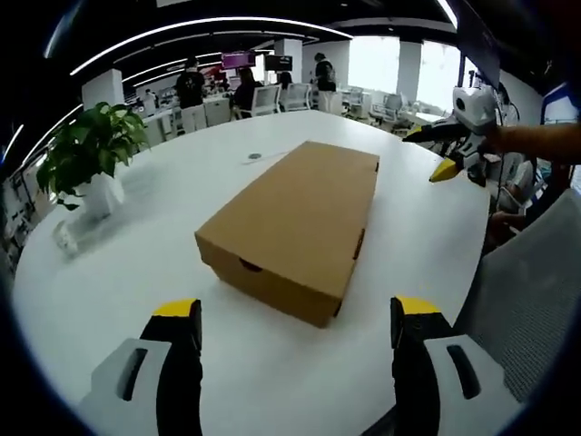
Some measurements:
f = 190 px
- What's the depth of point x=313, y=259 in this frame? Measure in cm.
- About 15.8cm
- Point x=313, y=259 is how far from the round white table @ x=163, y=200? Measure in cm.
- About 40.5cm
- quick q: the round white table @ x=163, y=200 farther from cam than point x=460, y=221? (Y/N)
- Y
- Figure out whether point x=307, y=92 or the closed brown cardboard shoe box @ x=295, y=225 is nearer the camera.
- The closed brown cardboard shoe box @ x=295, y=225
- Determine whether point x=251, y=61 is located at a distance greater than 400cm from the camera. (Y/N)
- N
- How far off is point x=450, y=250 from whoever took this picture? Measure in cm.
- About 26.3cm
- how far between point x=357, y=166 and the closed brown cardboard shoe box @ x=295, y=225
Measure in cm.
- About 16.2cm
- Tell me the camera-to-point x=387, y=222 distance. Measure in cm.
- About 32.0cm
